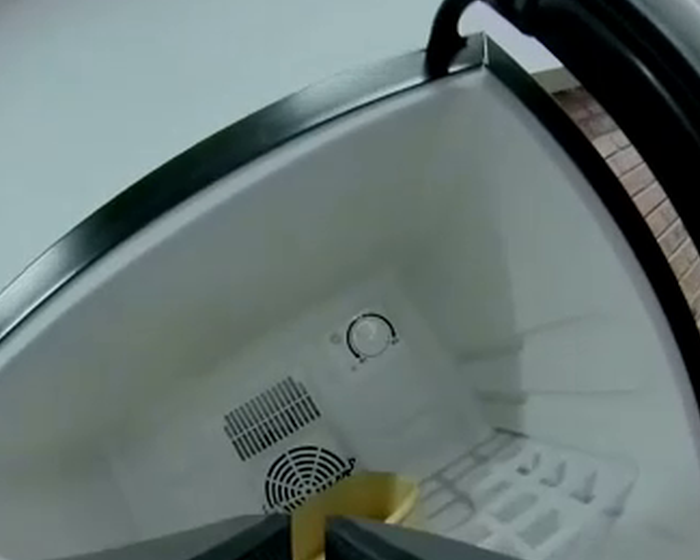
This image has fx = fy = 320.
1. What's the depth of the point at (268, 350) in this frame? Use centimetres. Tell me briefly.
Depth: 30.0cm.
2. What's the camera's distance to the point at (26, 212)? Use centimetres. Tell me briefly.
Approximately 38.5cm.
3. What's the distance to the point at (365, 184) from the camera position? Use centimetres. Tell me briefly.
14.4cm, roughly.
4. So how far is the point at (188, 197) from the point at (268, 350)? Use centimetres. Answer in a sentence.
I'd say 21.8cm.
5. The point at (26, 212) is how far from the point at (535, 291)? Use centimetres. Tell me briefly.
approx 66.2cm
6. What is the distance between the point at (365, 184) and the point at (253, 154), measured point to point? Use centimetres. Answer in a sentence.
I'd say 5.1cm.
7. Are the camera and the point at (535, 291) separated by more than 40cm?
Nope
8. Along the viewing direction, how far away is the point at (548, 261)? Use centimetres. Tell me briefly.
About 14.8cm from the camera.
